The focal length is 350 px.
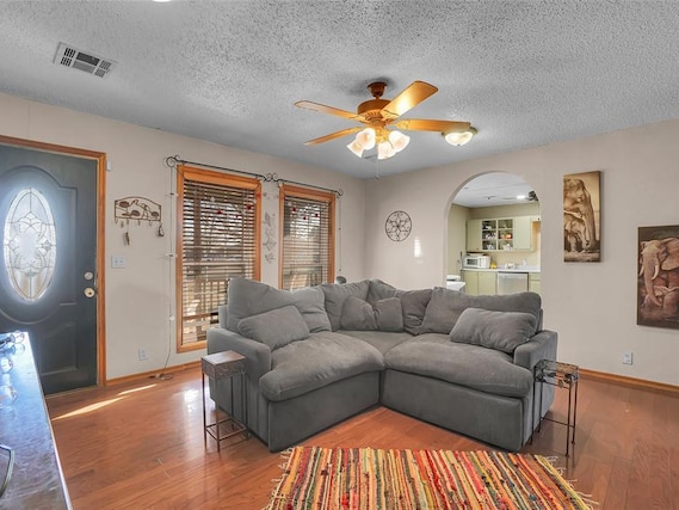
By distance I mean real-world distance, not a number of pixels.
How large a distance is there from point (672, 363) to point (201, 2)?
4.87 meters

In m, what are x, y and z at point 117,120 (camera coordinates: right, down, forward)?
(-2.20, -1.34, 3.37)

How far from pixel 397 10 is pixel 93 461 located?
3.18m

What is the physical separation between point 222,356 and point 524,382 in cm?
202

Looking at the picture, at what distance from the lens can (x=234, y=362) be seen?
2.34 m

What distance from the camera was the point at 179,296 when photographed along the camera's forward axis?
3845 mm

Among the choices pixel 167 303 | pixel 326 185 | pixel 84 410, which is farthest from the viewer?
pixel 326 185

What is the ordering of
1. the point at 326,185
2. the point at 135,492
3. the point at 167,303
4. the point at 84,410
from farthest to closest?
the point at 326,185, the point at 167,303, the point at 84,410, the point at 135,492

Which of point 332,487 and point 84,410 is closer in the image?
point 332,487

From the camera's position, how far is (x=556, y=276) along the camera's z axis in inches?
165

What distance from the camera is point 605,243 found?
3.87m

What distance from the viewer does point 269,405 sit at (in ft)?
7.45

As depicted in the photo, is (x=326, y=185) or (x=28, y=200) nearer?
(x=28, y=200)

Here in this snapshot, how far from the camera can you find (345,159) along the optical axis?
4.88 meters

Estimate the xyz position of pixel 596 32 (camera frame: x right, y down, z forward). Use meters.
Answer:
(1.49, -1.29, 2.09)

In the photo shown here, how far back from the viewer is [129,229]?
347 cm

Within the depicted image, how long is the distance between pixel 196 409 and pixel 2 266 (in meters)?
2.00

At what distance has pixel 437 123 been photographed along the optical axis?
2478 millimetres

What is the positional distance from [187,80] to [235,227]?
79.8 inches

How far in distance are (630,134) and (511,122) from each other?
1.33 m

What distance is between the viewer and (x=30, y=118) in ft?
9.55

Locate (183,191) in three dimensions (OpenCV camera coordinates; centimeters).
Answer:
(-177, -71, 388)

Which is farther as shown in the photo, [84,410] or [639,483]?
[84,410]
